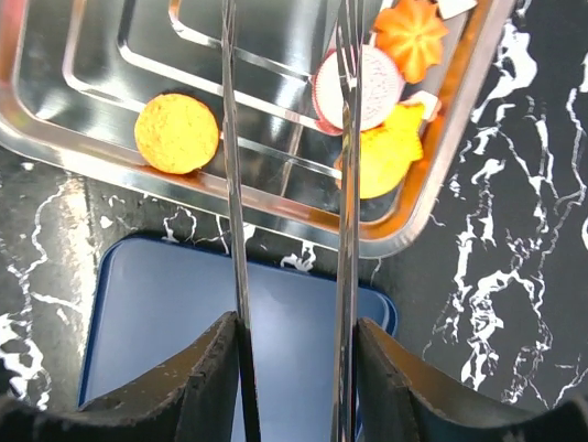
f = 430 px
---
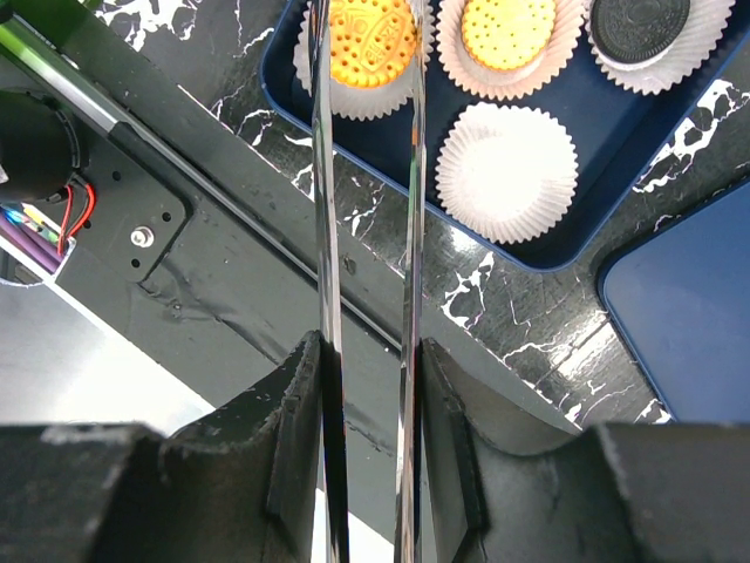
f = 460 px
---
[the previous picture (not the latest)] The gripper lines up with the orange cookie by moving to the left.
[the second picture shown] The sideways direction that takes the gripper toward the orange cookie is right.
